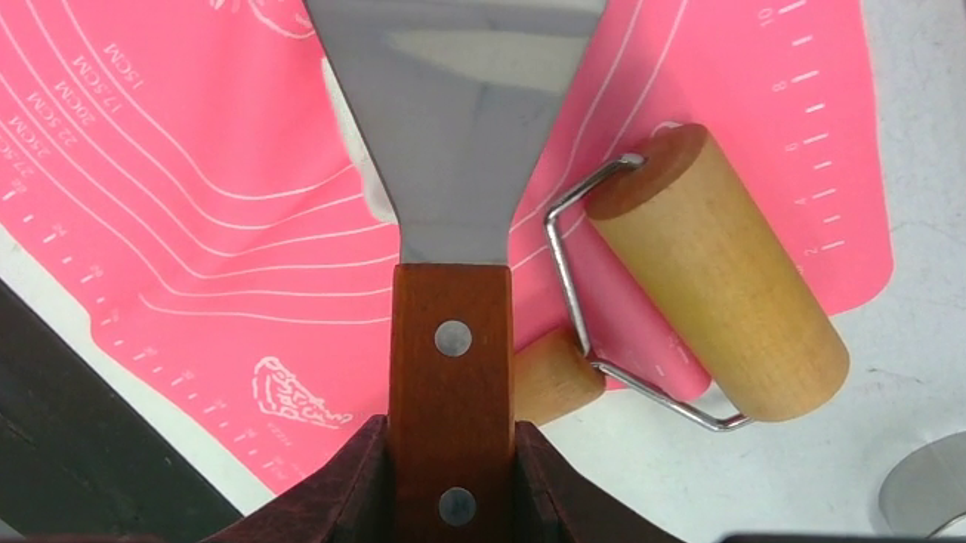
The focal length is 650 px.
Query: If you had to point to where the rolling pin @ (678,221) isn't, would you point left or right of centre?
Result: left
Query: Facing the same way as the lens, would the rolling pin be off to your left or right?
Result: right
